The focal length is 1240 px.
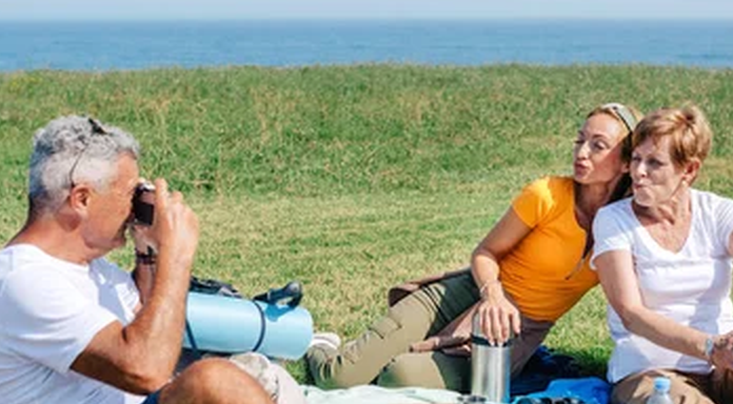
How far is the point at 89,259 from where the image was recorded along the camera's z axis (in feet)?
14.3

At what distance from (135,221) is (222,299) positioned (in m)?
1.38

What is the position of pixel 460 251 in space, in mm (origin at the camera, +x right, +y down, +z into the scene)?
(803, 424, 10624)

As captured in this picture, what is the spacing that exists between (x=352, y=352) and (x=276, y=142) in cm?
1037

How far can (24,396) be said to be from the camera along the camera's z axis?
4.21 m

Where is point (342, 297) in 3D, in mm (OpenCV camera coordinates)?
(-172, 681, 8815)

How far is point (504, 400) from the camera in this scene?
6.33m

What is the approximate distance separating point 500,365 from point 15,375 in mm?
2783

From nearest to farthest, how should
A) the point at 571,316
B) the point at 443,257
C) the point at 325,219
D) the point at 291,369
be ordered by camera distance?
1. the point at 291,369
2. the point at 571,316
3. the point at 443,257
4. the point at 325,219

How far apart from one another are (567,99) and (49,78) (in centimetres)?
1058

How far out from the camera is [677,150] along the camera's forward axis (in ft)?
18.7

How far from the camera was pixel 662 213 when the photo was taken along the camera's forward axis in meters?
5.89

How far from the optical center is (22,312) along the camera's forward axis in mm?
4025

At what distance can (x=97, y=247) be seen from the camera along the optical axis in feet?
14.3

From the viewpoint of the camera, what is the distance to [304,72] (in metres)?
30.0

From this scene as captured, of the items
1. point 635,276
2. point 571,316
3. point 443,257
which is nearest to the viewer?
point 635,276

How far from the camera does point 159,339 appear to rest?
158 inches

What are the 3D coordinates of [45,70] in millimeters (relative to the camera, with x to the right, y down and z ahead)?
(-7103, -2906, 27808)

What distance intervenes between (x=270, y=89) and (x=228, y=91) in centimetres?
94

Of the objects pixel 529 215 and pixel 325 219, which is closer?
pixel 529 215

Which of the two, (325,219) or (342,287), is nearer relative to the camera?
(342,287)

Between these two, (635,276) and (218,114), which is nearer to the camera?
(635,276)

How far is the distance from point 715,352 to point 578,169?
50.2 inches
